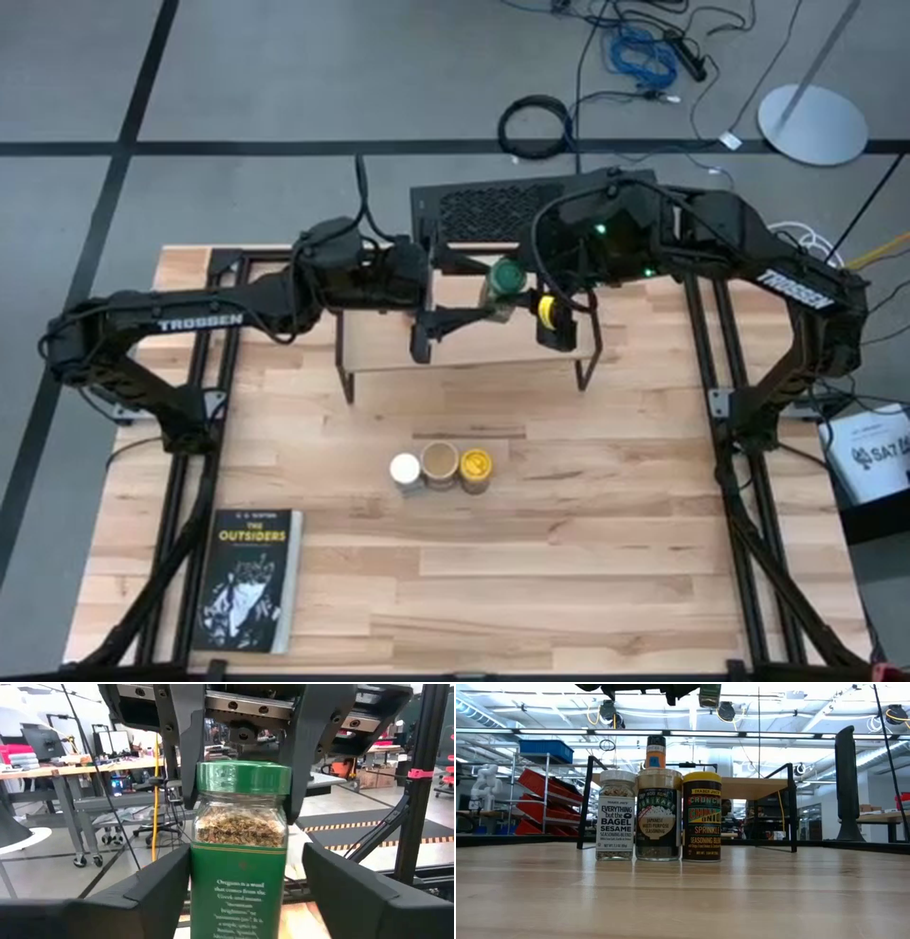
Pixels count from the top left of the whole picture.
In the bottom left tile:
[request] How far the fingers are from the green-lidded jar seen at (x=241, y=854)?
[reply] From the end effector fingertips to the green-lidded jar seen at (x=241, y=854) it is 0.019 metres.
